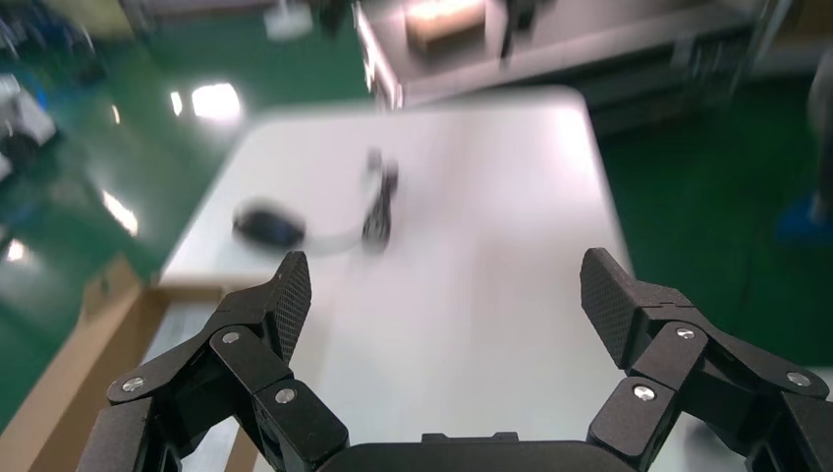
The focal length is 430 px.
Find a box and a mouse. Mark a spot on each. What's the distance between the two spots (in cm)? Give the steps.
Box: at (126, 305), depth ~ 47.5 cm
Mouse: at (267, 225), depth ~ 55.7 cm
Offset across the image ~ 16.1 cm
Depth offset = 55.7 - 47.5 = 8.2 cm
Total distance = sqrt(offset across the image**2 + depth offset**2) = sqrt(16.1**2 + 8.2**2) = 18.1 cm
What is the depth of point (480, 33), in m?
1.41
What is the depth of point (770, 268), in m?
1.39
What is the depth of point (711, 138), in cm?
181.3
